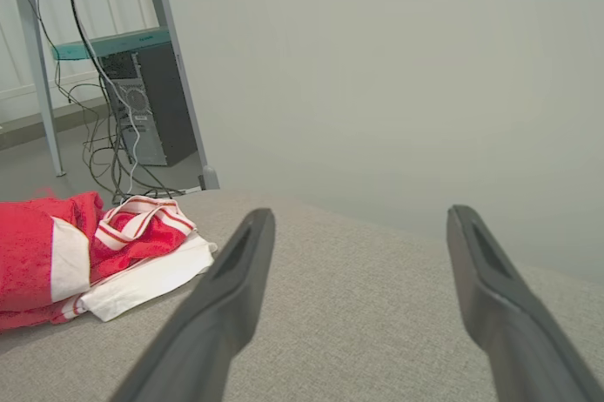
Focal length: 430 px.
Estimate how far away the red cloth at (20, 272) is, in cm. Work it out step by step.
True span ≈ 10.1 cm
Opposite edges: (0, 203), (36, 324)
Apparent span = sqrt((36 - 0)^2 + (324 - 203)^2) = 126 px
Depth = focal length * true span / apparent span = 430 * 10.1 / 126 = 34.5 cm
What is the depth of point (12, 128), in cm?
212.3
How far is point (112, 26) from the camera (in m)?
2.518
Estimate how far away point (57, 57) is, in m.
1.369
